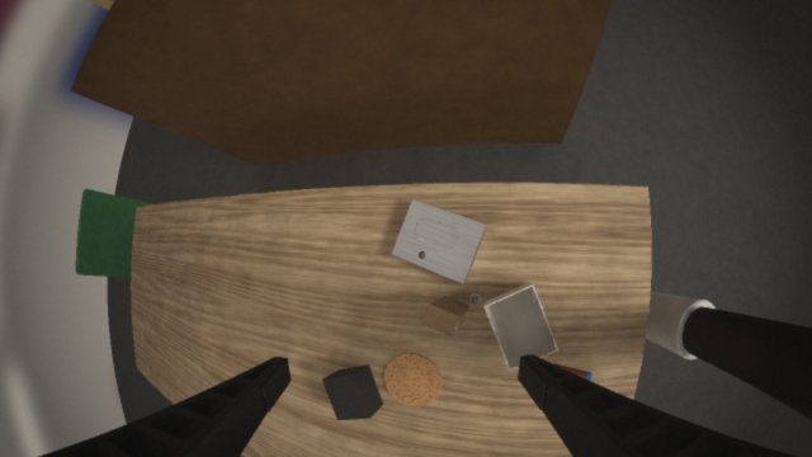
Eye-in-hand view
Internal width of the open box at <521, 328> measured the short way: 0.06 m
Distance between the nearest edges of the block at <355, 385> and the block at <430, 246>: 0.18 m
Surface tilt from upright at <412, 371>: 90 degrees
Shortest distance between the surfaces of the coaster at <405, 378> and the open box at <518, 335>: 0.10 m
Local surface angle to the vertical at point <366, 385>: 1 degree
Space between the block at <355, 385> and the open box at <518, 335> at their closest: 0.20 m
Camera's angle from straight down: 20 degrees
